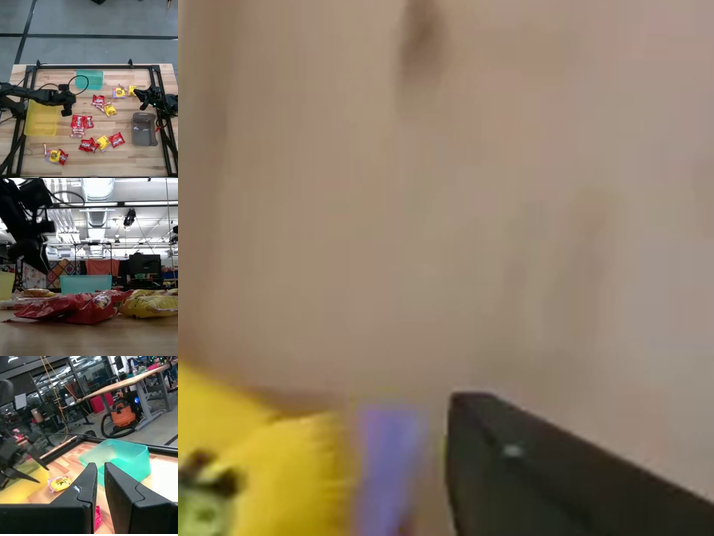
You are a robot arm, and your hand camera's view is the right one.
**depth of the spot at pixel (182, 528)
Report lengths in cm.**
Looks like 15.9 cm.

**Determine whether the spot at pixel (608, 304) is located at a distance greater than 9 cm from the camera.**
yes

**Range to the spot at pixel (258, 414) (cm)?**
Roughly 16.7 cm from the viewpoint.

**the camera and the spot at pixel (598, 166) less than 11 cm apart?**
no

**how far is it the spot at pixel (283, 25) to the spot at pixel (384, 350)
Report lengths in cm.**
The distance is about 6.5 cm.

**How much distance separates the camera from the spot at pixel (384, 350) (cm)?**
I'd say 17.7 cm.

